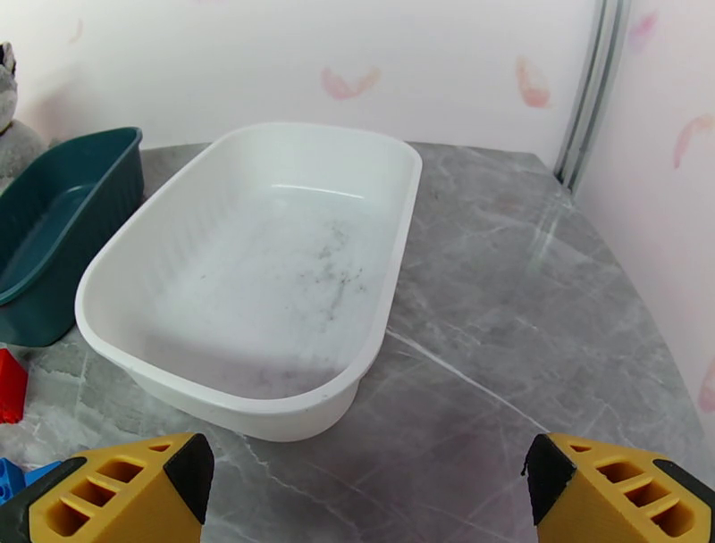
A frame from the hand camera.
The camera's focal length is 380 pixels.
1. Estimate the camera's range to the surface at (x=303, y=399).
roughly 0.127 m
2. What distance is the surface at (x=535, y=513) from the camera at?
roughly 0.082 m
3. Give an estimate of the distance between the surface at (x=87, y=478) and the surface at (x=535, y=513).
roughly 0.116 m
4. Under 0.1 m from the camera, the surface at (x=503, y=421)?
no
5. whether the surface at (x=358, y=338) is farther from the viewer than the surface at (x=531, y=145)
no
6. How far away from the viewer does the surface at (x=87, y=478) sit?
roughly 0.054 m
